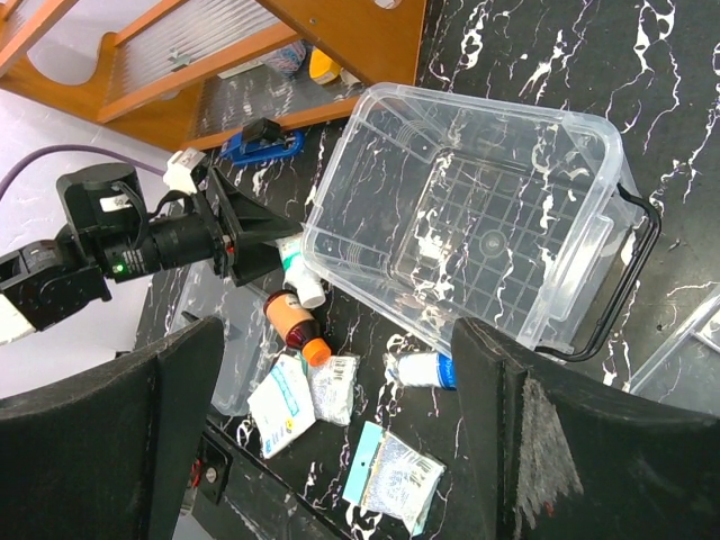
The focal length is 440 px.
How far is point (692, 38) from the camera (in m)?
0.33
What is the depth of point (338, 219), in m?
0.40
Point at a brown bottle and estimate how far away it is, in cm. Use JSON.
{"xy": [290, 320], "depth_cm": 49.8}
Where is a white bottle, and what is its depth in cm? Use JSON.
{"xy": [311, 295], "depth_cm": 50.0}
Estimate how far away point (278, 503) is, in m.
0.53
